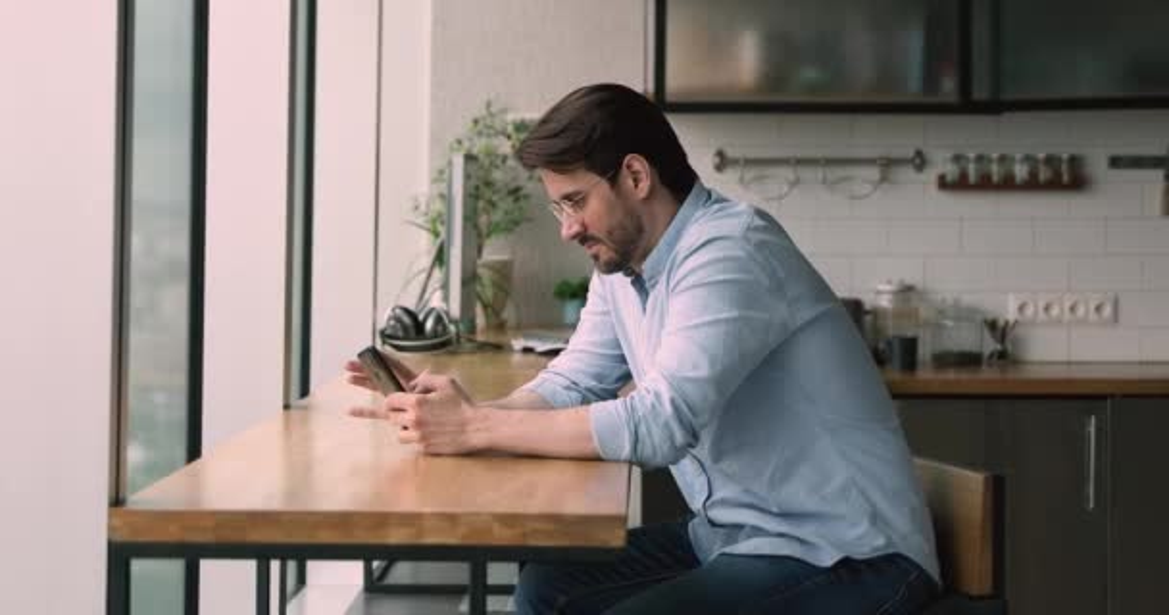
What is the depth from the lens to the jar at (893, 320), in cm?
521.9
